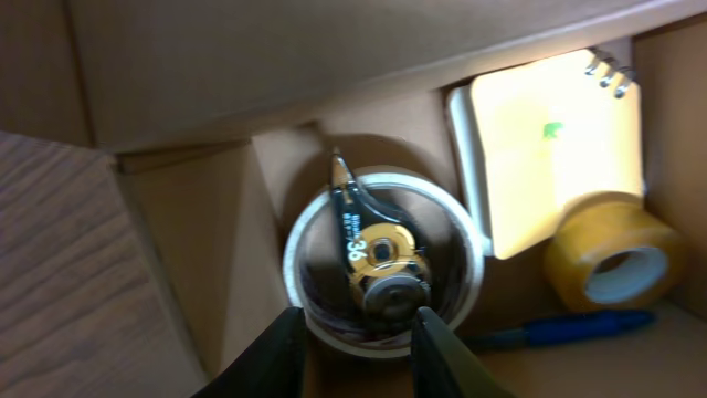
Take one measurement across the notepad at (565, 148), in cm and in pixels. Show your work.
Actual size: about 8.1 cm
Endpoints: (462, 175), (639, 129)
Size in pixels = sqrt((639 - 462)^2 + (175 - 129)^2) = 183 px
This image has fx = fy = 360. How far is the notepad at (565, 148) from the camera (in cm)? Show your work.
Depth = focal length * actual size / size in pixels = 360 * 8.1 / 183 = 15.9 cm
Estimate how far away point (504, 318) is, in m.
0.191
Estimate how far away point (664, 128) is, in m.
0.155
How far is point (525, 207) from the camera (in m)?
0.158
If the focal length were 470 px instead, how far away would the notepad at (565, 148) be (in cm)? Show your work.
Depth = focal length * actual size / size in pixels = 470 * 8.1 / 183 = 20.8 cm
